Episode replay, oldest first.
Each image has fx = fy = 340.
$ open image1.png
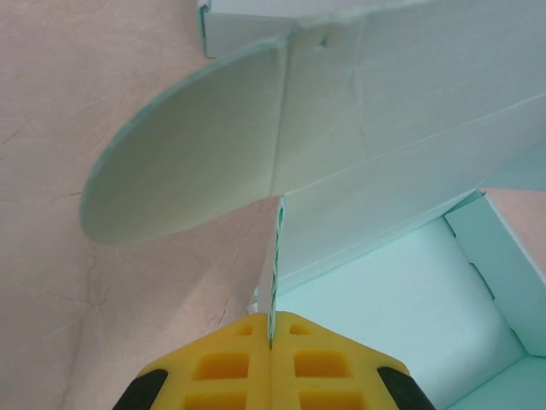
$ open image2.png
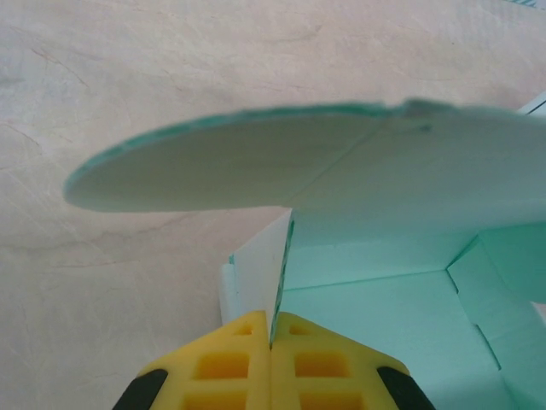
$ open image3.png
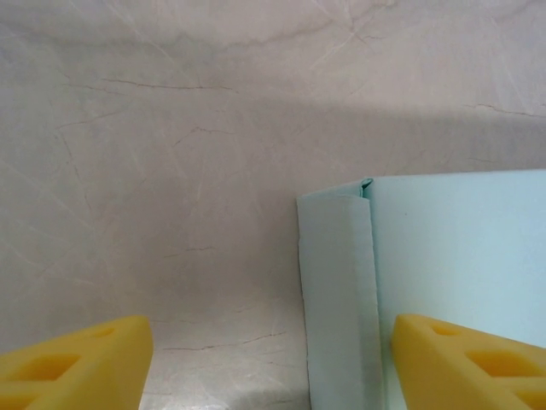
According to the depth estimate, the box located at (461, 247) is 9.7 cm from the camera.
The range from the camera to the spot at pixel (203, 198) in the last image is 11.7 cm.
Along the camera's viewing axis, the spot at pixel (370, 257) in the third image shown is 9.4 cm out.
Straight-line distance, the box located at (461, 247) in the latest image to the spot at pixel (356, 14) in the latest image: 10.3 cm.
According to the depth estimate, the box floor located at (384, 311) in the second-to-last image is 20.0 cm from the camera.
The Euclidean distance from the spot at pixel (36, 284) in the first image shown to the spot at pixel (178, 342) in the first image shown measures 8.5 cm.
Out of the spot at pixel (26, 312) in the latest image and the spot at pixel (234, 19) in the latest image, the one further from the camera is the spot at pixel (234, 19) in the latest image.
